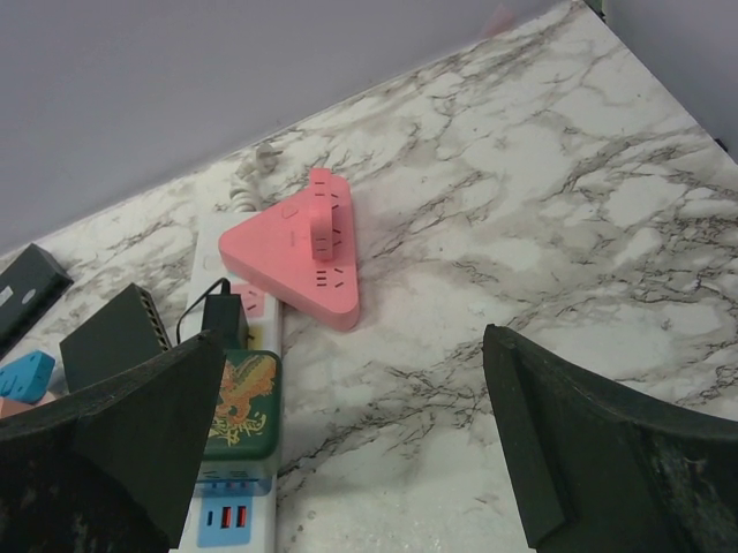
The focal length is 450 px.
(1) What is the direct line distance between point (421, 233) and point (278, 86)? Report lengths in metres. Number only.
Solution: 0.264
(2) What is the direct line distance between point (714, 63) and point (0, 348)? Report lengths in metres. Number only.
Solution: 0.784
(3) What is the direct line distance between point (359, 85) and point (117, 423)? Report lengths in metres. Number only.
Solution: 0.522
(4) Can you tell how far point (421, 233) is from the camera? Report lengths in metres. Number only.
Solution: 0.405
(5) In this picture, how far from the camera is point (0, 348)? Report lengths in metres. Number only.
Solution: 0.529
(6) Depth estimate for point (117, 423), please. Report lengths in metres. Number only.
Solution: 0.088
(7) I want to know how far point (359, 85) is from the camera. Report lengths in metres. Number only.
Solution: 0.539
